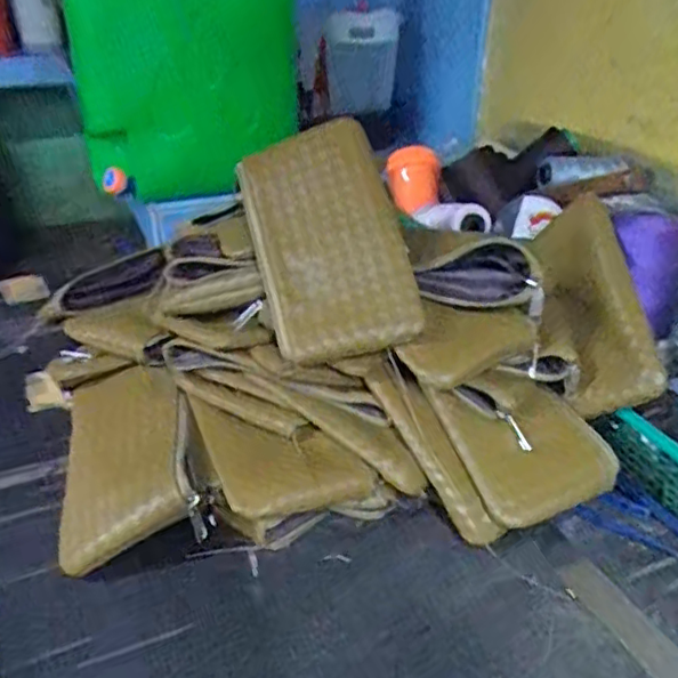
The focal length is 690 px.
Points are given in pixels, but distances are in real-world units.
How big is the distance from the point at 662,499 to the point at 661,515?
20 mm

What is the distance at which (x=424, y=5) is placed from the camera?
4.097ft

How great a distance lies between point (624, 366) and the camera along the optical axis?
0.552 metres

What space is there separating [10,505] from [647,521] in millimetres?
515

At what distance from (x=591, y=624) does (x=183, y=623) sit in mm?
283

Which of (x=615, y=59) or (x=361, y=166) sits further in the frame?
(x=615, y=59)

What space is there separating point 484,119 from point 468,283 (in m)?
0.680

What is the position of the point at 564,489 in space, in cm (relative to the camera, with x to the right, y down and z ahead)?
(16.9, 11.2, 51.5)

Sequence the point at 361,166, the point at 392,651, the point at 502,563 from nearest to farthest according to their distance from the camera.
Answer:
the point at 392,651 → the point at 502,563 → the point at 361,166

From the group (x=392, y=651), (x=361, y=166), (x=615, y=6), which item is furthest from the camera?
(x=615, y=6)

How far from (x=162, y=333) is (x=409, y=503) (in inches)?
10.09

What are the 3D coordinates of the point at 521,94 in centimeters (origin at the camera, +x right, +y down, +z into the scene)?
(29.9, -40.2, 113.0)

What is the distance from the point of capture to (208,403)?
55.5 centimetres

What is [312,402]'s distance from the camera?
0.564m

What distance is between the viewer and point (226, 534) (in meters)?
0.527

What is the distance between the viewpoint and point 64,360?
2.271ft

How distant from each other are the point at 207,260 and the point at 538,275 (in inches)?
10.97

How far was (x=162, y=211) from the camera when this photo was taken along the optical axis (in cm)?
113.5

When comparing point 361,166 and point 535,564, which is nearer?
point 535,564

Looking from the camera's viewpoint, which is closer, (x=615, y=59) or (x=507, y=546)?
(x=507, y=546)

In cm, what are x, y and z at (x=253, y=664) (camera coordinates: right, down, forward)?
(-5.6, 21.3, 45.0)

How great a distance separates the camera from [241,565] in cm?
51.1

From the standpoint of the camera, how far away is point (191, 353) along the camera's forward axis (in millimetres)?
568
